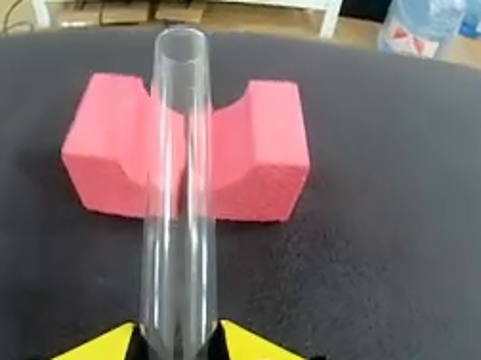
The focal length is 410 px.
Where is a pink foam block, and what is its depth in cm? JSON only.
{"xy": [262, 164], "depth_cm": 13.4}
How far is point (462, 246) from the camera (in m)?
0.16
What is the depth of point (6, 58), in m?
0.22
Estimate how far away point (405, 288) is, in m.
0.15
